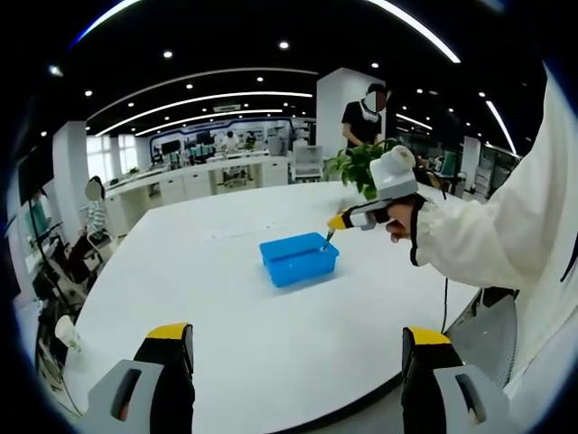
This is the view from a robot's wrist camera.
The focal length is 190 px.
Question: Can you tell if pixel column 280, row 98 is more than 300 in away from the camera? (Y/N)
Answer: N

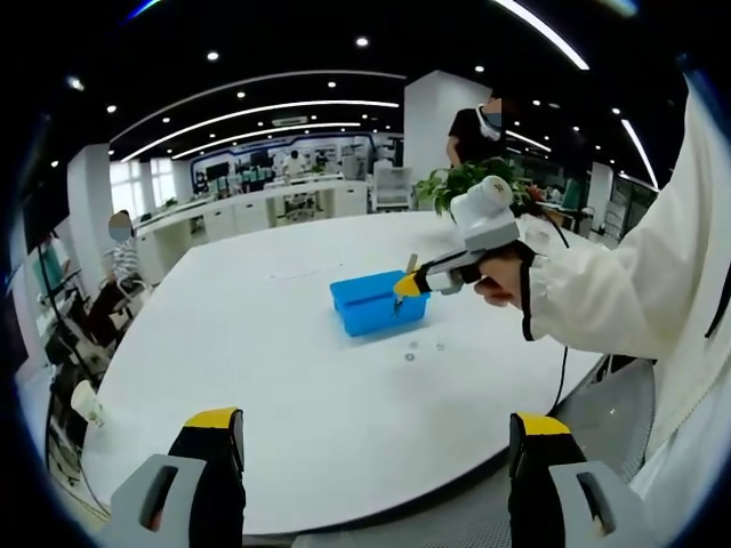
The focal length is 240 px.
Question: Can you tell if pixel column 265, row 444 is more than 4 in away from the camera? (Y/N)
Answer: Y

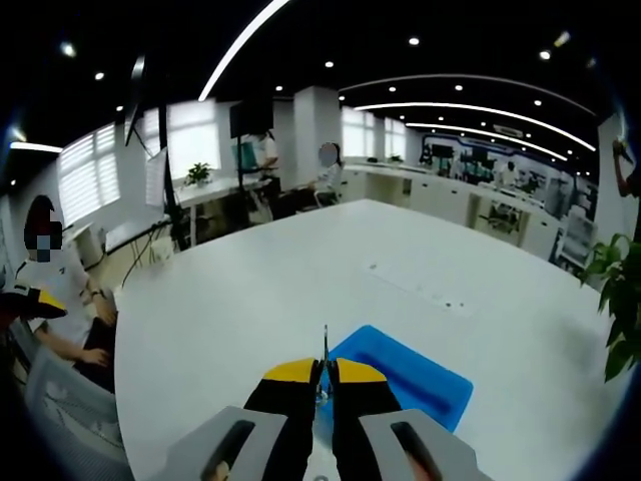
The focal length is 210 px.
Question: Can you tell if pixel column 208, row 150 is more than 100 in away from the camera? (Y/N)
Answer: Y

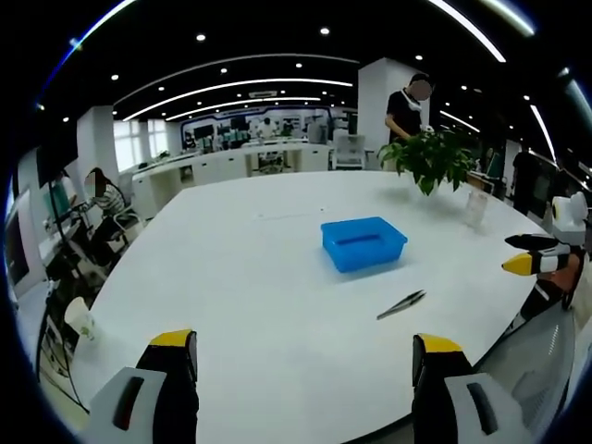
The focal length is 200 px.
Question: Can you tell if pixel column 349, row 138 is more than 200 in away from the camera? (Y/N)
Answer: N

